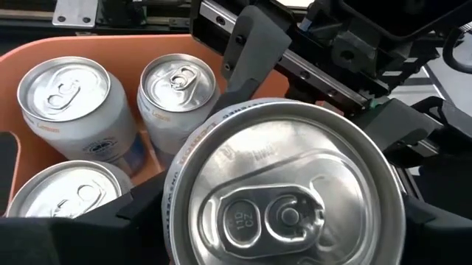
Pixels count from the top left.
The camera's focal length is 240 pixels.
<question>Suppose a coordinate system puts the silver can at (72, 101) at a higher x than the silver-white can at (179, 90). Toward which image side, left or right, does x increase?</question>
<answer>left</answer>
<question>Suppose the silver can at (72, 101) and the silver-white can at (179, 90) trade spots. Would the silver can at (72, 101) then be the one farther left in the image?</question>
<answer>no</answer>
